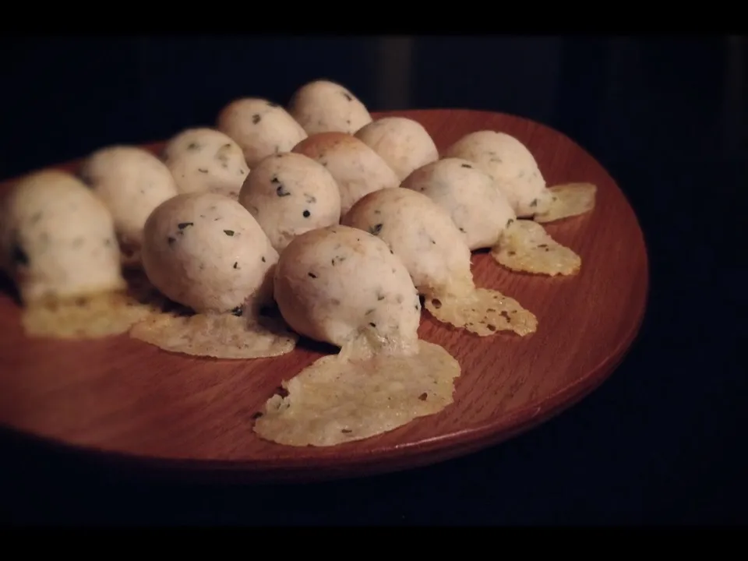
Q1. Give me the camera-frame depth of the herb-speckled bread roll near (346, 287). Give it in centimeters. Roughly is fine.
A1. Close to 35 centimeters.

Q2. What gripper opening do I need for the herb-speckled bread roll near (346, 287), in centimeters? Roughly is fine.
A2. I'd estimate 4 centimeters.

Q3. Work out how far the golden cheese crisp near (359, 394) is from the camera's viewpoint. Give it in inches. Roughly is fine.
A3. The depth is 13 inches.

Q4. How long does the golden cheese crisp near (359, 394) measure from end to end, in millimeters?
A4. Roughly 59 millimeters at its longest.

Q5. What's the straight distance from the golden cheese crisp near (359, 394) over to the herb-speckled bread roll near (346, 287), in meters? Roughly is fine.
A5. The distance is about 0.03 meters.

